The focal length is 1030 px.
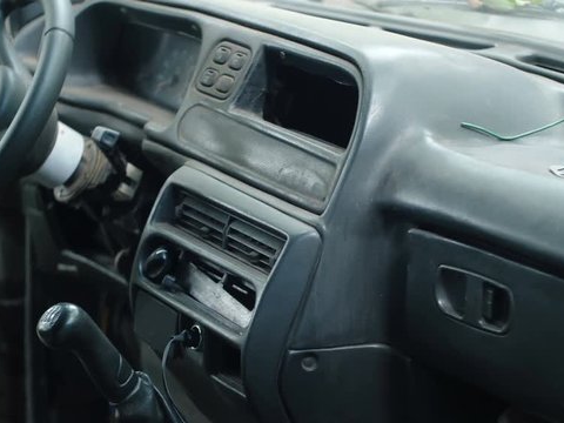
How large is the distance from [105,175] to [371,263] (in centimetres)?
60

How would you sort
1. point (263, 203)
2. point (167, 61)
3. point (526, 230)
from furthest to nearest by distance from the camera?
point (167, 61)
point (263, 203)
point (526, 230)

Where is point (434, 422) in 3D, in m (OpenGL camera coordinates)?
(0.21, -0.30, -1.44)

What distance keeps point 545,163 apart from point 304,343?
0.38 m

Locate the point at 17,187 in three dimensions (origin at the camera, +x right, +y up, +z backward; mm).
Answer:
(-554, 50, -2161)

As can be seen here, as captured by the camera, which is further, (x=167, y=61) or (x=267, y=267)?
(x=167, y=61)

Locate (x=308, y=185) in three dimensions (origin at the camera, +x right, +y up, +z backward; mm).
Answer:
(36, 36, -1383)

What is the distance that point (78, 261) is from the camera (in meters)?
2.07

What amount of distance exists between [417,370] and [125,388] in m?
0.40

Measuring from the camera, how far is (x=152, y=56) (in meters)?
1.99

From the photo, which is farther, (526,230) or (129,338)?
(129,338)

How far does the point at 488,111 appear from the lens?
142 cm

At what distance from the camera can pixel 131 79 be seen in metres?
2.05

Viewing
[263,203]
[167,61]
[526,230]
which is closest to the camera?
[526,230]

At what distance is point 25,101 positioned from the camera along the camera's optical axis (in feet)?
4.65

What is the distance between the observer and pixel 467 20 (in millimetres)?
2012

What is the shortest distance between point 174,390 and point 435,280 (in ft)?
1.78

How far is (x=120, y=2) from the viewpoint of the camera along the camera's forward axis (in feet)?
6.52

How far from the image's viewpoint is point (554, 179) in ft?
3.94

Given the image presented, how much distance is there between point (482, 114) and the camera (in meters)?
1.41

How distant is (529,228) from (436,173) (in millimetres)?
162

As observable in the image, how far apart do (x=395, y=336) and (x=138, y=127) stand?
2.17 feet
